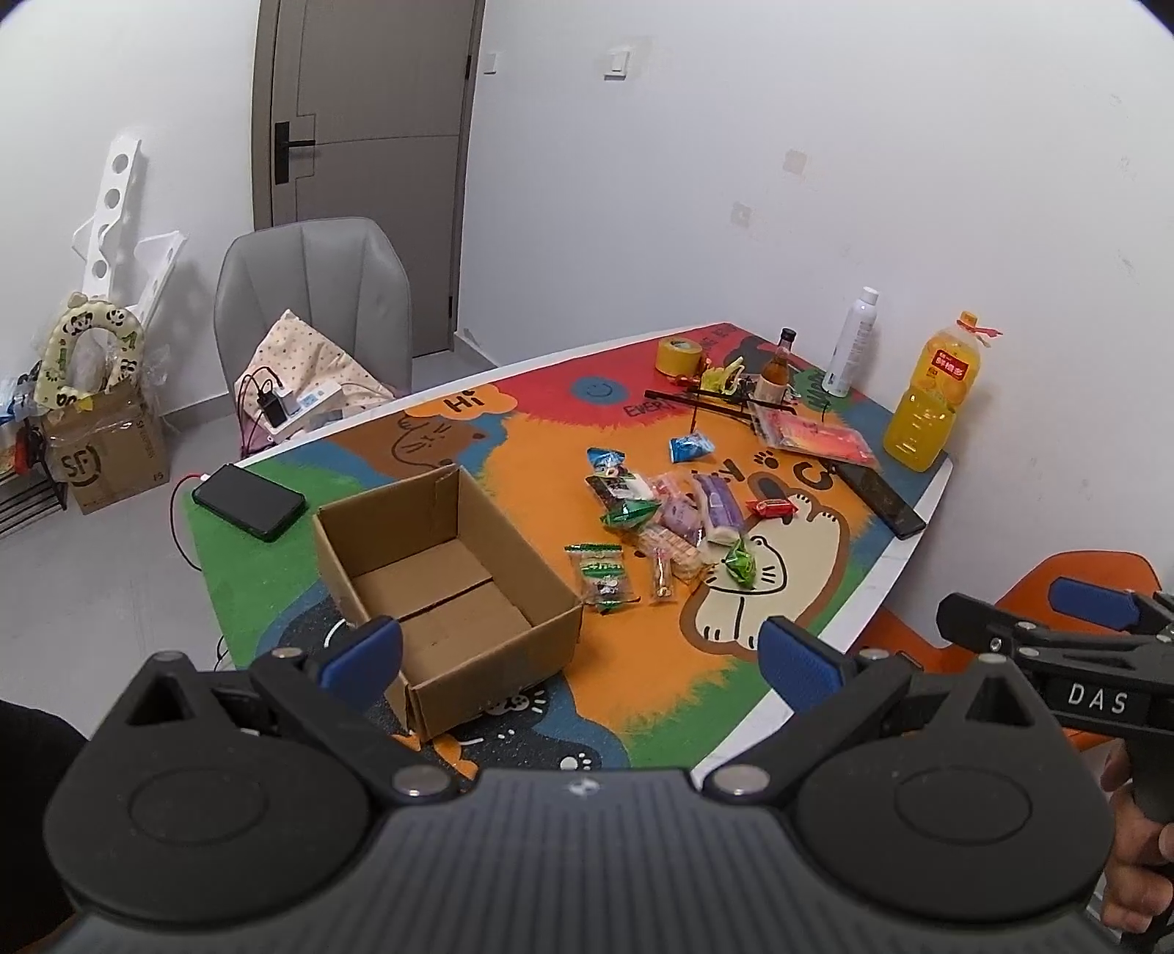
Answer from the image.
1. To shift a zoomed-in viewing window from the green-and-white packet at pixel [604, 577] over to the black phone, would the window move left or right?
left
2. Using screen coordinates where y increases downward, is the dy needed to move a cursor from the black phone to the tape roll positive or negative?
negative
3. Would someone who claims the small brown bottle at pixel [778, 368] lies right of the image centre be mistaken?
no
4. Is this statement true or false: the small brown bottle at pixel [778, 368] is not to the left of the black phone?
true
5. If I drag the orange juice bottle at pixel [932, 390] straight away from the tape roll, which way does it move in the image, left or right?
right
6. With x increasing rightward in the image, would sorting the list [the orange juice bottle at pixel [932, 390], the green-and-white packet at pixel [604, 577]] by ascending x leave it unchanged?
no
